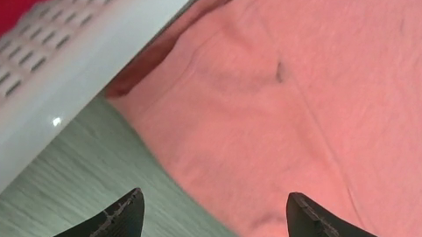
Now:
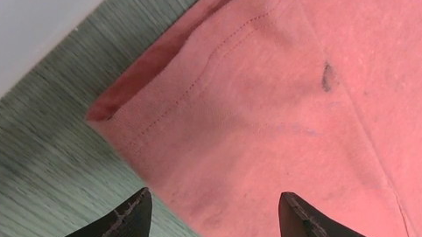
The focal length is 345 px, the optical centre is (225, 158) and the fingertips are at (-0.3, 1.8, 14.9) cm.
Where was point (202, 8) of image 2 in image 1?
[186, 18]
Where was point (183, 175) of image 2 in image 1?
[176, 143]
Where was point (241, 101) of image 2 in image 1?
[216, 89]
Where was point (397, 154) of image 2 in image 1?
[338, 135]
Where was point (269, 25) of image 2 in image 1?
[235, 32]
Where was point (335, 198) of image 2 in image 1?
[292, 170]
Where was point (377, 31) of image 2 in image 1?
[316, 39]
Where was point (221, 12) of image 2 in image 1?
[200, 22]
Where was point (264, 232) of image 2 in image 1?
[237, 194]
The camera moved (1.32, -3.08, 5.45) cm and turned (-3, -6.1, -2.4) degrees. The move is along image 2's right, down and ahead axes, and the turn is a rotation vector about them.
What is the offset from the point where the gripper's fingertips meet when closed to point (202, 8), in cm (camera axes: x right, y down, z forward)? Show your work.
In image 1: (186, 18)
Lens distortion: small
Corrected for the turn = (186, 18) rotated by (3, 6.1, 2.4) degrees = (229, -3)
Disparity in x = 229 - 202 = 27 px
Pixels from centre = 229 - 225 = 4 px
Depth = (focal length × move right - pixels from centre × move ahead) / disparity = (345 × 1.32 - 4 × 5.45) / 27 = (455.4 - 21.8) / 27 = 433.6 / 27 = 16.1 cm
Right of the camera = (x - centre x) × depth / focal length = (202 - 225) × 16.1 / 345 = -1.1 cm
Down from the camera = (y - centre y) × depth / focal length = (8 - 158) × 16.1 / 345 = -7.0 cm
From the fingertips = (right, down, depth) - fingertips = (-1.1, -7.0, 16.1) - (-0.3, 1.8, 14.9) = (-0.8, -8.8, 1.2) cm
Between the fingers? no
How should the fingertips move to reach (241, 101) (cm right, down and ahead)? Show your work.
In image 1: (216, 89)
Lens distortion: small
Corrected for the turn = (216, 89) rotated by (3, 6.1, 2.4) degrees = (256, 70)
Disparity in y = 70 - 101 = -31 px
Pixels from centre = 70 - 158 = -88 px
Depth = (focal length × move down - pixels from centre × move ahead) / disparity = (345 × (-3.08) - (-88) × 5.45) / (-31) = (-1062.6 - (-479.6)) / (-31) = -583 / (-31) = 18.8 cm
Right of the camera = (x - centre x) × depth / focal length = (241 - 225) × 18.8 / 345 = 0.9 cm
Down from the camera = (y - centre y) × depth / focal length = (101 - 158) × 18.8 / 345 = -3.1 cm
From the fingertips = (right, down, depth) - fingertips = (0.9, -3.1, 18.8) - (-0.3, 1.8, 14.9) = (1.2, -4.9, 3.9) cm
Between the fingers? no
